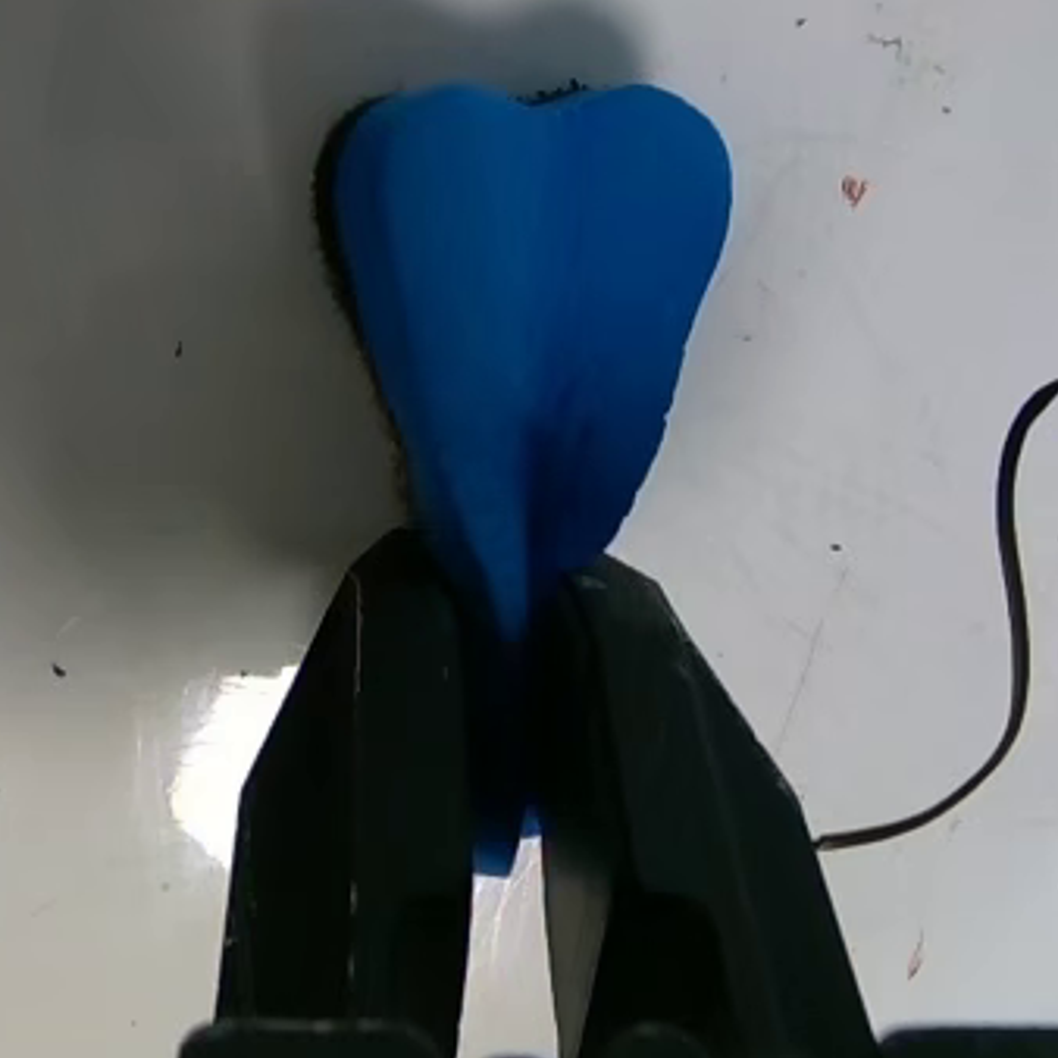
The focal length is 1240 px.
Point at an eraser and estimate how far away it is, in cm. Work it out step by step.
Position in the image: (527, 298)
Edge pixels: (527, 101), (527, 633)
Apparent size = 633 − 101 = 532 px
Real size ≈ 4.6 cm
Distance = focal length × real size ÷ apparent size = 1240 × 4.6 ÷ 532 = 10.7 cm
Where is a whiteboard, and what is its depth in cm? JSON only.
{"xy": [909, 20], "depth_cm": 12.9}
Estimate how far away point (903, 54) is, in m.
0.130
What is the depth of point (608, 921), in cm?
8.0
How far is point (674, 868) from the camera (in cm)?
7.8
